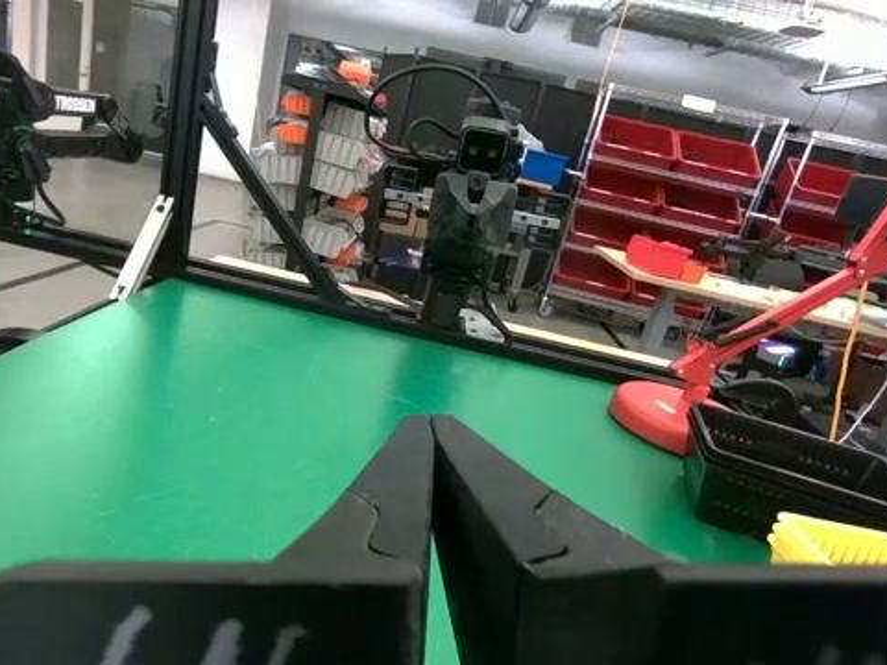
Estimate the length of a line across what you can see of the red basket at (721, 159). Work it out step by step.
Physical span ≈ 49.0 cm
Opposite edges: (679, 152), (761, 167)
Apparent span = √((761 - 679)² + (167 - 152)²) = 83 px
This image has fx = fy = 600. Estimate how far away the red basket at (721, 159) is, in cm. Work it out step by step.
Depth = focal length × physical span / apparent span = 600 × 49.0 / 83 = 354.2 cm
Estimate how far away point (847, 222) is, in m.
3.378
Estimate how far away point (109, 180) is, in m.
4.217
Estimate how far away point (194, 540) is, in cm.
33.1
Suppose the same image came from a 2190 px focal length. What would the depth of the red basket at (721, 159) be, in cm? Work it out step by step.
Depth = focal length × physical span / apparent span = 2190 × 49.0 / 83 = 1292.9 cm
